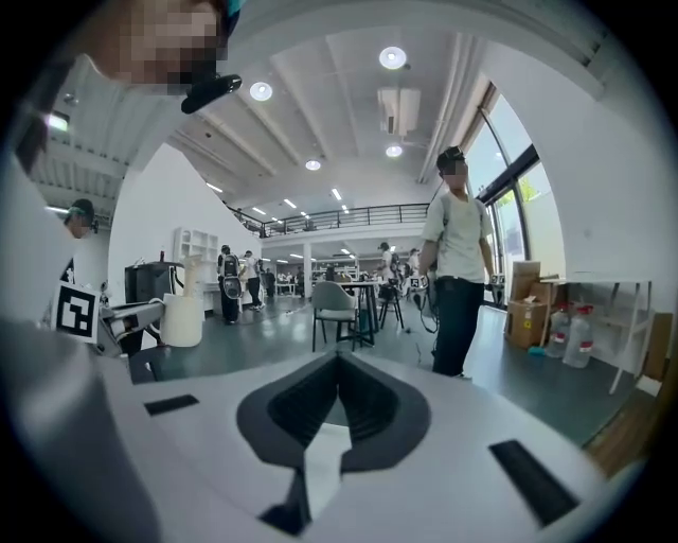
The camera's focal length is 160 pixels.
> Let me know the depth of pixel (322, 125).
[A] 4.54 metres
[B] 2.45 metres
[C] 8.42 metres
A
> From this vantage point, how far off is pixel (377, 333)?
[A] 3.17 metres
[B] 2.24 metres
B
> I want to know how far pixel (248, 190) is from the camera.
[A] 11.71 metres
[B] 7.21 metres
B
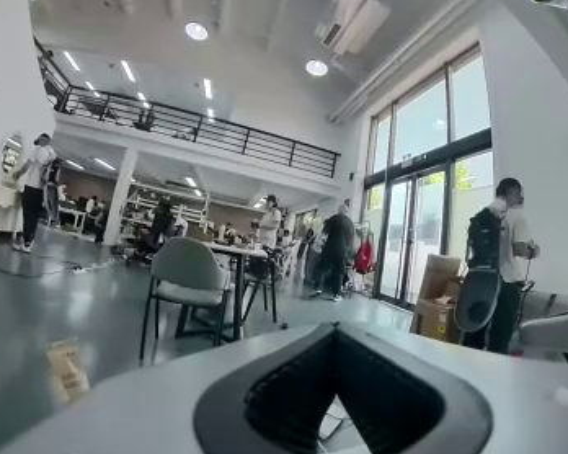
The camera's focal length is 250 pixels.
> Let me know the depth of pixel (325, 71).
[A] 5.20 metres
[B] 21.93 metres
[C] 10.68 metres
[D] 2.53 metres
A
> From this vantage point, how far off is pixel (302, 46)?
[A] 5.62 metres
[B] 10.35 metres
A
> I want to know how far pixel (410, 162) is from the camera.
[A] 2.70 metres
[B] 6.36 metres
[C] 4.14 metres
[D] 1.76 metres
C
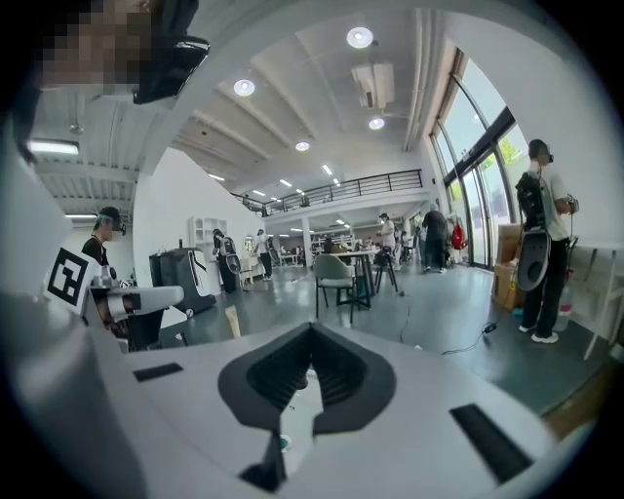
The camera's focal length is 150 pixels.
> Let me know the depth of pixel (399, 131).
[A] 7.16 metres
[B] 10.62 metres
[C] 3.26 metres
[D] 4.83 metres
D
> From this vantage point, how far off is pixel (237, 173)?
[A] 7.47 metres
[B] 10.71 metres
A
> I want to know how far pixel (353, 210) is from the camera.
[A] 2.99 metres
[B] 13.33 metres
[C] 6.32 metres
C
